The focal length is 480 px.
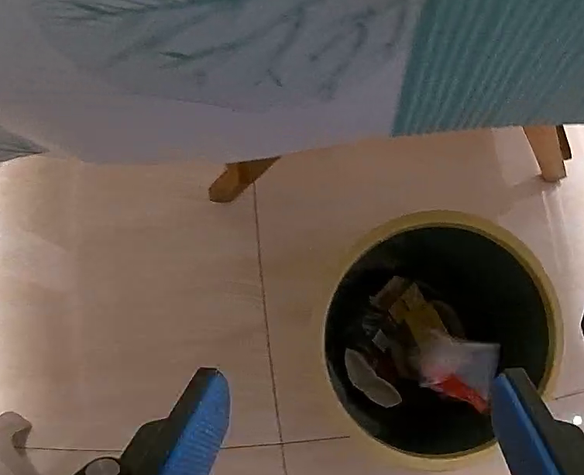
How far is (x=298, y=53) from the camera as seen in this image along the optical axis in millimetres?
111

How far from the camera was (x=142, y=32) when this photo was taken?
95mm

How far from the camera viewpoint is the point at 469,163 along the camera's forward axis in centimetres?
68.0

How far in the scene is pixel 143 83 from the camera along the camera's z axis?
0.377 ft

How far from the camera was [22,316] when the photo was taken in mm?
696

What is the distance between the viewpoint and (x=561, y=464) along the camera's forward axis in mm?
69

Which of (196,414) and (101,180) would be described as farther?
(101,180)

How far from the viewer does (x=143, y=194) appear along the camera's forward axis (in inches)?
28.35

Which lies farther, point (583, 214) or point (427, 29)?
point (583, 214)

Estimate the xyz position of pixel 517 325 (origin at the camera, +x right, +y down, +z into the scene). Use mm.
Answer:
(232, 90, 447)

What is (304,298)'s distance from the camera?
25.96 inches

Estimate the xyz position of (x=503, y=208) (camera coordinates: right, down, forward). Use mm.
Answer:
(313, -46, 658)

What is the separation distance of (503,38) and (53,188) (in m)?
0.787

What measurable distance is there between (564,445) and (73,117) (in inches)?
5.79

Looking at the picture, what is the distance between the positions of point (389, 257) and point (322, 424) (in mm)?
271

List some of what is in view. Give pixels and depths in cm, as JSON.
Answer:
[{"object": "round trash bin", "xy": [547, 306], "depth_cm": 39.7}]

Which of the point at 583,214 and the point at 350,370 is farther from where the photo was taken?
the point at 583,214

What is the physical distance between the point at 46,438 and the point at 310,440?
1.409ft
